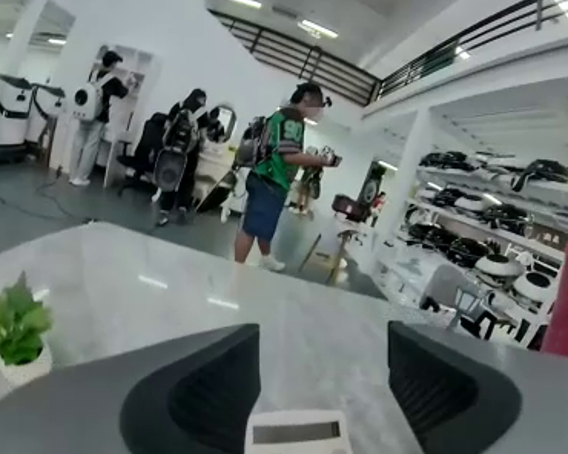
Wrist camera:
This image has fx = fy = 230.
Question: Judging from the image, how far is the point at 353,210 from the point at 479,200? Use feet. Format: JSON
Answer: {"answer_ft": 3.9}

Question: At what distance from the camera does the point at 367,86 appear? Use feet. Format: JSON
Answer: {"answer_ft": 14.5}

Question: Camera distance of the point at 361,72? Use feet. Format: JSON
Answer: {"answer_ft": 14.1}

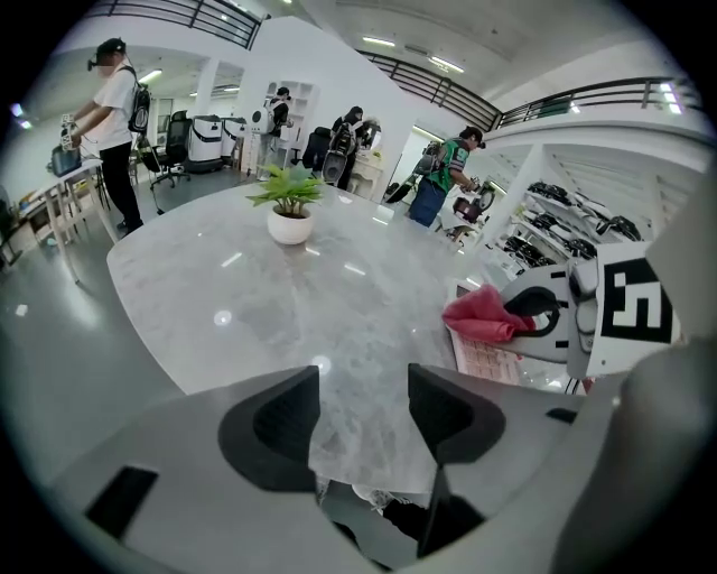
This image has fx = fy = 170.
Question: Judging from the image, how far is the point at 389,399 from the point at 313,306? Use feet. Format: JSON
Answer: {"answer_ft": 0.4}

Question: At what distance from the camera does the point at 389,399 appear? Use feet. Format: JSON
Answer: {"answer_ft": 0.4}

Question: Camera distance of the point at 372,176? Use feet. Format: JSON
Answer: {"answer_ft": 9.1}

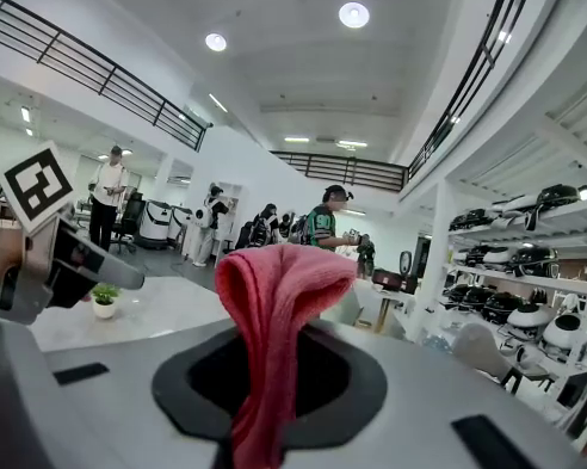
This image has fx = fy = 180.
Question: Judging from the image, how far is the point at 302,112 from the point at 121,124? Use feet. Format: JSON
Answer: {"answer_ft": 17.3}

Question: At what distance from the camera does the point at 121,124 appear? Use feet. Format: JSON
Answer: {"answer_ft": 7.3}

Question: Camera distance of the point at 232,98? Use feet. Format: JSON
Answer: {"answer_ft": 15.0}

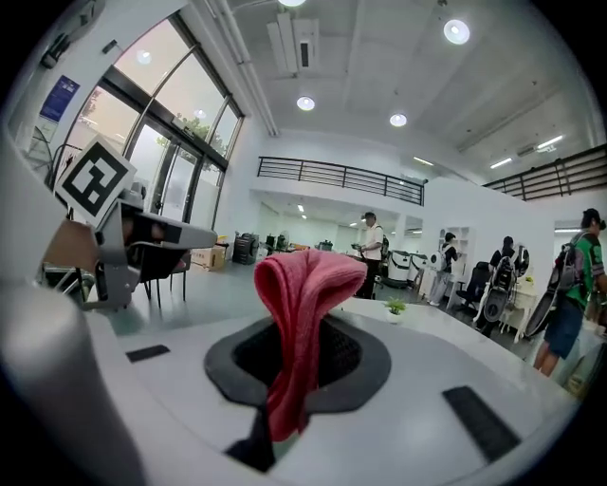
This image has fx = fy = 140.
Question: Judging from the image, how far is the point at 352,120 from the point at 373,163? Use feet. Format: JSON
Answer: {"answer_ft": 5.5}

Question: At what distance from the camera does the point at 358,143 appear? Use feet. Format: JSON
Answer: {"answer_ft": 13.9}

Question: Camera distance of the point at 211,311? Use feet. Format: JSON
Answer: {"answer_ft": 4.7}

